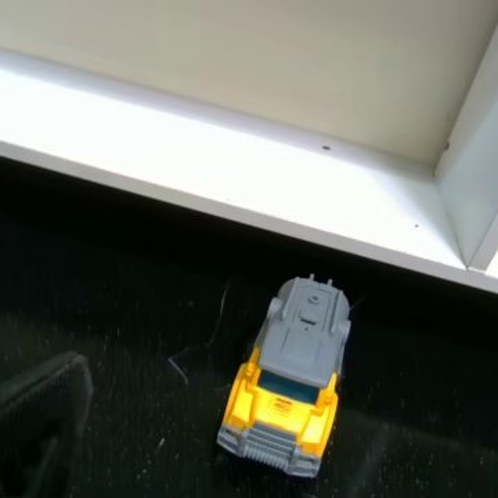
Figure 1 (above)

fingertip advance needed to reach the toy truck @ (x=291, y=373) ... 102 millimetres
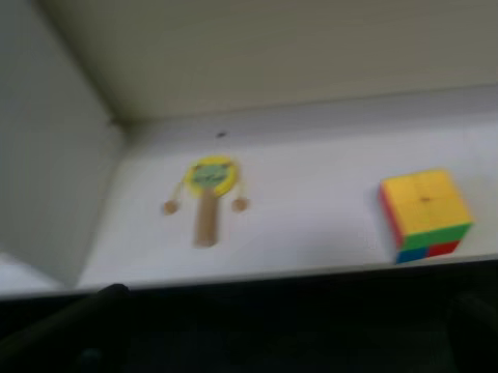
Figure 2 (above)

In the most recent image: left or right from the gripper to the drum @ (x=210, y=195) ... left
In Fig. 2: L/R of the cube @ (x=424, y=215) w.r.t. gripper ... right
